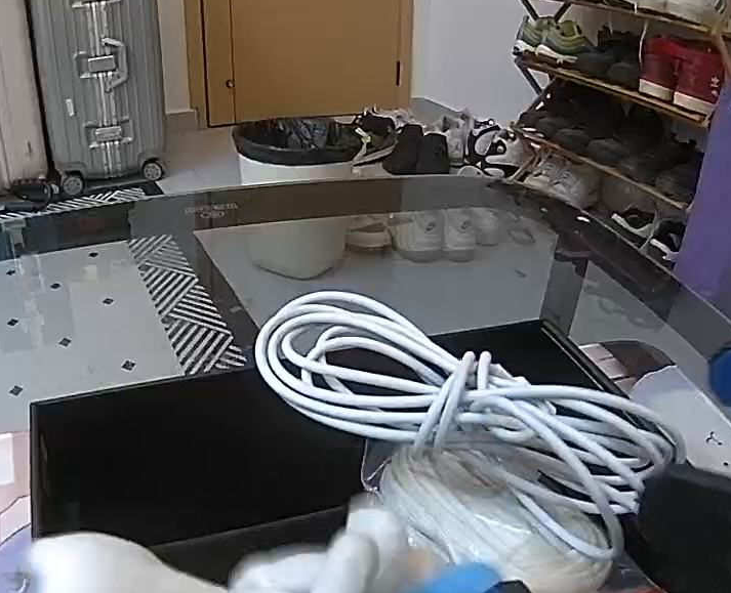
Operator: Which is the closer of the two, pixel <247, 125> or pixel <151, 448>?
Robot: pixel <151, 448>
Operator: I need to know if pixel <168, 160> is closer than 0.9m to the camera.
Robot: no
Operator: Tell me how far into the scene pixel <590, 180> sits, measured from the camera. (Unit: m) No need to be exact. Just the number.
Robot: 1.8
